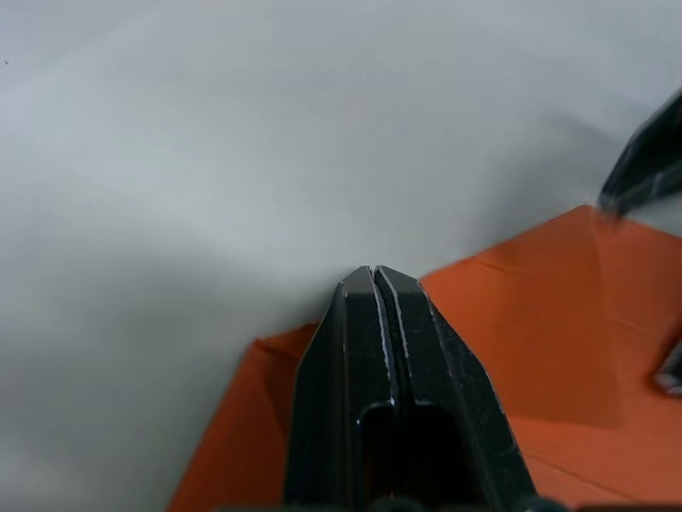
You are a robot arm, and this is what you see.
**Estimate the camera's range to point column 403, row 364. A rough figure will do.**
Point column 403, row 364 sits about 6 cm away.

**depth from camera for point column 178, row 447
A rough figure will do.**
Point column 178, row 447 sits about 8 cm away.

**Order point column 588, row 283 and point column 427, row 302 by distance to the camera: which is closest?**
It's point column 427, row 302.

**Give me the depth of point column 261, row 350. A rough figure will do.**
Maybe 9 cm.

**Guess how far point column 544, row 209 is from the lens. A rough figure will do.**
I'd say 12 cm.

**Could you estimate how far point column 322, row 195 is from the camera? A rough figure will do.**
I'd estimate 11 cm.

